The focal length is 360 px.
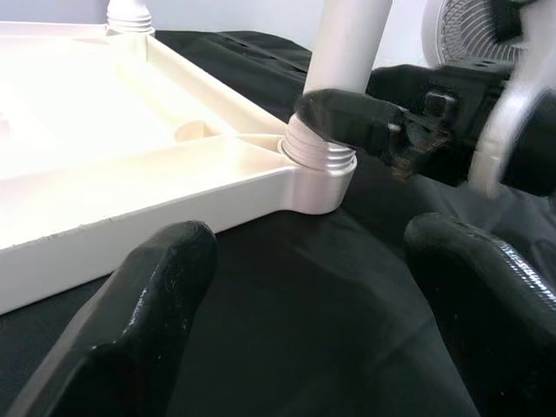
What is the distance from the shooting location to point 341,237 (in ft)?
0.765

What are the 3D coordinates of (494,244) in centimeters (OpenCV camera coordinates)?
(4.2, 0.7, 7.0)

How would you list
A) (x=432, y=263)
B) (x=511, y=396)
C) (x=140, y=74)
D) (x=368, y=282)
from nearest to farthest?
1. (x=511, y=396)
2. (x=432, y=263)
3. (x=368, y=282)
4. (x=140, y=74)

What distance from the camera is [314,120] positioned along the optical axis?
0.188 metres

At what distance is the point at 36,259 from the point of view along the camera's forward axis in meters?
0.138

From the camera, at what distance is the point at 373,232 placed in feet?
0.794

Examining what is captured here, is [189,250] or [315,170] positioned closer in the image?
[189,250]

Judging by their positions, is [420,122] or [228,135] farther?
[228,135]

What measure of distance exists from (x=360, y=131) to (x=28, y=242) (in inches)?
5.74

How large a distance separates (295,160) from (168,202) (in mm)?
87

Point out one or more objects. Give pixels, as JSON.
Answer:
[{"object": "fan", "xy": [469, 30]}]

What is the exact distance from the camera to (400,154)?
157mm

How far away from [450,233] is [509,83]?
0.319 ft

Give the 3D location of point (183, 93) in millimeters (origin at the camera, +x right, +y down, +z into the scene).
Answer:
(-89, -104, 320)

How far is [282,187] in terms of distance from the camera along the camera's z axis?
220 mm

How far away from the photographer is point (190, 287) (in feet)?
0.263

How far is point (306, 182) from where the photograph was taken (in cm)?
22.3

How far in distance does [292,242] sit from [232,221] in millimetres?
42
